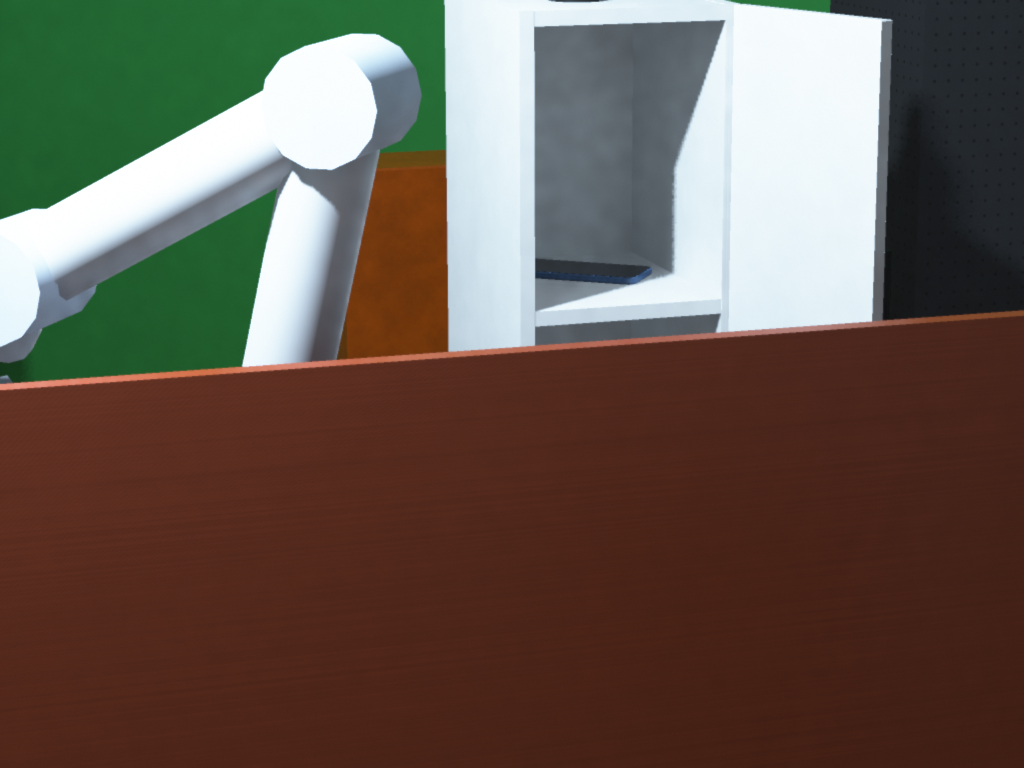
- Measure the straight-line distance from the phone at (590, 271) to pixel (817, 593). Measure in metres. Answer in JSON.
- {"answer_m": 0.63}
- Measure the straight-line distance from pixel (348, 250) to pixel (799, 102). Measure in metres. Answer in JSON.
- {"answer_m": 0.55}
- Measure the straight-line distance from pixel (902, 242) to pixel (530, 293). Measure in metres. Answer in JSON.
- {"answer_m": 0.94}
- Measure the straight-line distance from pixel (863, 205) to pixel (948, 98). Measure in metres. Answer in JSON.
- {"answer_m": 0.89}
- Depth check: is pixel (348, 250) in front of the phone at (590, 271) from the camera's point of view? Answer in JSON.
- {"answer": true}
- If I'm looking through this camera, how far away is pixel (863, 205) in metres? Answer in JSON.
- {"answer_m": 2.36}
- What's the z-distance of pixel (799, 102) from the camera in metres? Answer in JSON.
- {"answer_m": 2.41}
